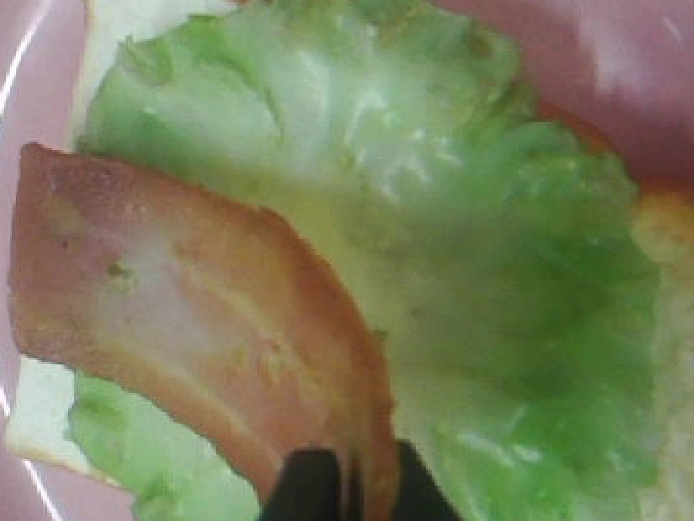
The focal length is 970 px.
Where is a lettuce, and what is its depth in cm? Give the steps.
Position in the image: (368, 113)
Edge pixels: (216, 15), (653, 449)
Span in the image = √((653 - 216)² + (449 - 15)²) = 616 px
Physical span ≈ 9.9 cm
Depth = focal length × physical span / span in the image = 970 × 9.9 / 616 = 15.6 cm
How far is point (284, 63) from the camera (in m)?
0.162
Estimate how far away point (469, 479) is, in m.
0.154
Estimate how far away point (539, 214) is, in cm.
14.6
